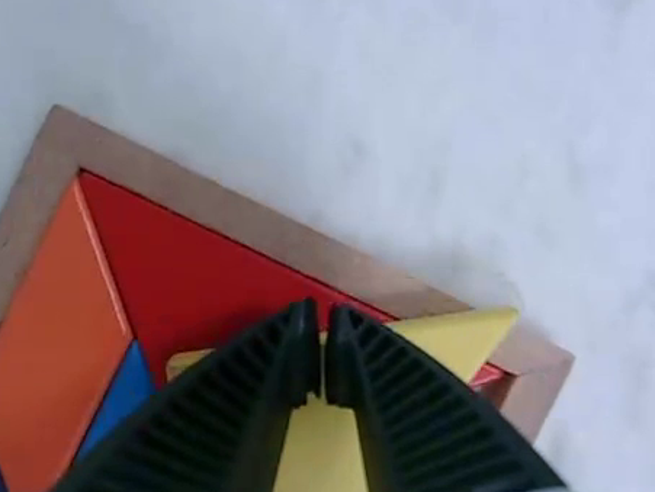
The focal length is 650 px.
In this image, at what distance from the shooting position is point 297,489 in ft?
0.449

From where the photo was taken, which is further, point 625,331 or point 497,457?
point 625,331

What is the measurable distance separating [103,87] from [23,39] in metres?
0.019

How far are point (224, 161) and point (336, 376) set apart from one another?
54 millimetres

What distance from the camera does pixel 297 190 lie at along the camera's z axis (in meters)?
0.142

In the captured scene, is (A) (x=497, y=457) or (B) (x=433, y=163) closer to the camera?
(A) (x=497, y=457)

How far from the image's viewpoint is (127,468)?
0.290ft

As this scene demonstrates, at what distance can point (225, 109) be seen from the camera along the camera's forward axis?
0.141 metres

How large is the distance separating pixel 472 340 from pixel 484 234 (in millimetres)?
24

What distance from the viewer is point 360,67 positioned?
140 millimetres

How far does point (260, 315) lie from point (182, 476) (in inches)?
2.05

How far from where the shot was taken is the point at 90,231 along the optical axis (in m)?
0.135

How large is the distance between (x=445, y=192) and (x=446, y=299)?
0.024 m

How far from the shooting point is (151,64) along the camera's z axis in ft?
0.460

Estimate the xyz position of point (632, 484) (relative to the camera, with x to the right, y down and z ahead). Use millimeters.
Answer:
(68, 53, 146)

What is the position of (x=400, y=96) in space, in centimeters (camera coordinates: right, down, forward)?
(1.6, -3.2, 14.0)

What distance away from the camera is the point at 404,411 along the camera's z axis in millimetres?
97

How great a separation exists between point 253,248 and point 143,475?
58 mm

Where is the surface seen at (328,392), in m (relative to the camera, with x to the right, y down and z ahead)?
(0.000, 0.027, 0.122)

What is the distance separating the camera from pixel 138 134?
14.1 cm

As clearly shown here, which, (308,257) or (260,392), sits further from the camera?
(308,257)
